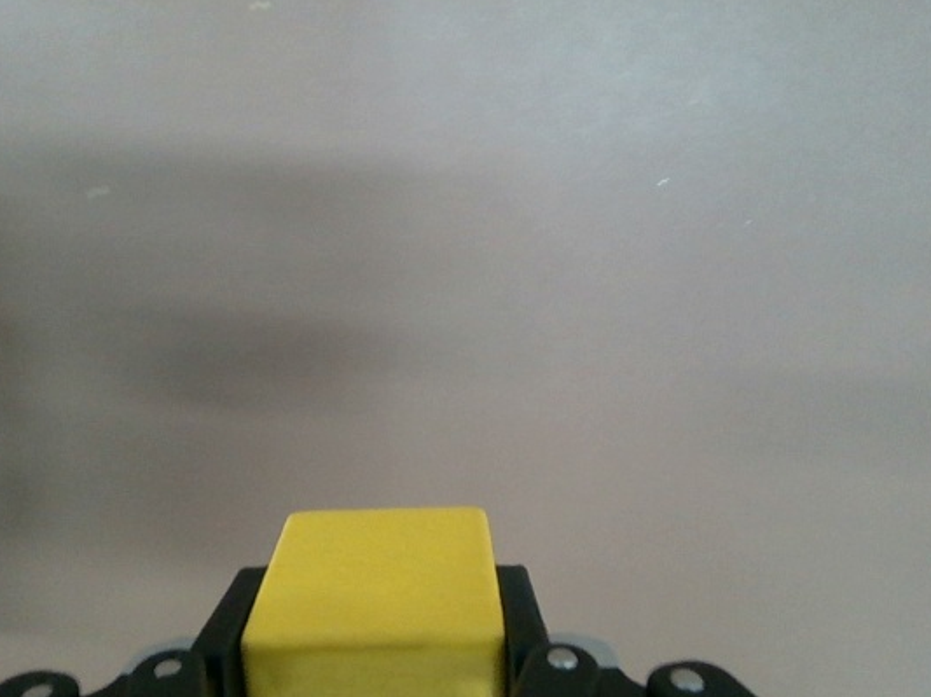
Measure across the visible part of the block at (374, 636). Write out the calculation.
Actual size ≈ 5.1 cm
Endpoints: (243, 636), (505, 636)
Size in pixels = 505 - 243 = 262 px
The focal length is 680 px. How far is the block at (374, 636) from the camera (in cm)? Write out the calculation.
Distance from the camera = focal length · actual size / size in pixels = 680 · 5.1 / 262 = 13.2 cm
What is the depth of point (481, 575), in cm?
15.0
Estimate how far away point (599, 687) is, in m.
0.109
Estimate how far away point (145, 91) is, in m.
0.397
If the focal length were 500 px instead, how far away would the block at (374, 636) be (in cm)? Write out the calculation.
Distance from the camera = focal length · actual size / size in pixels = 500 · 5.1 / 262 = 9.7 cm
